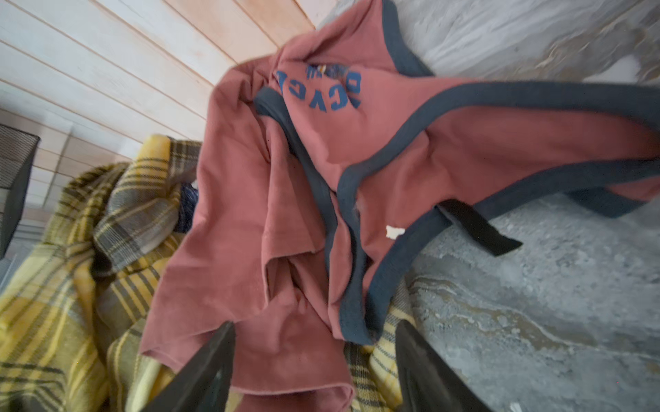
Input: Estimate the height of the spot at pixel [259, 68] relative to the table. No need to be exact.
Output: 0.08 m
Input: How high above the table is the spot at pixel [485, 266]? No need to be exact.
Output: 0.00 m
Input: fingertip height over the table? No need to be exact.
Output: 0.12 m
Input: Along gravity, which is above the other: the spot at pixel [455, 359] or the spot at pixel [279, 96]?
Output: The spot at pixel [279, 96]
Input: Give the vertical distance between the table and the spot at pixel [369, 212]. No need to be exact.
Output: 0.05 m
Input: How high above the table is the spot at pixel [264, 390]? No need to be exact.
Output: 0.10 m
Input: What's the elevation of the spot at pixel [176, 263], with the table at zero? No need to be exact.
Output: 0.13 m
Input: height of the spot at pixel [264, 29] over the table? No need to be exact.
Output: 0.05 m
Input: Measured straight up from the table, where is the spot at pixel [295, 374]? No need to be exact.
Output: 0.08 m
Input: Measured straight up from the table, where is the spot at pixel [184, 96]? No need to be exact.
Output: 0.09 m
